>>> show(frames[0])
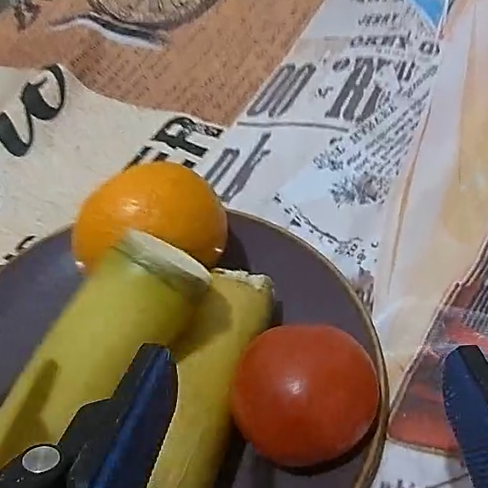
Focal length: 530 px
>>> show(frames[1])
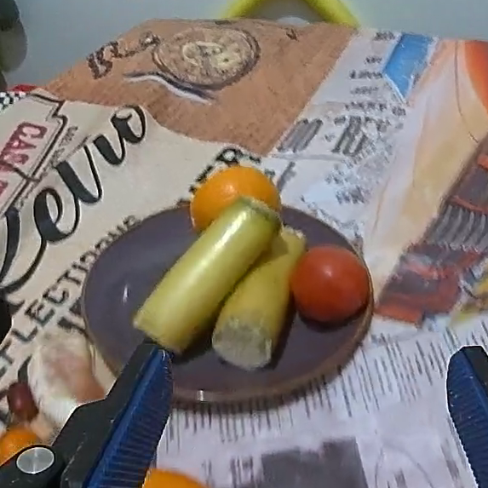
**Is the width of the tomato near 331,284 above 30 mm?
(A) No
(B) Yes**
B

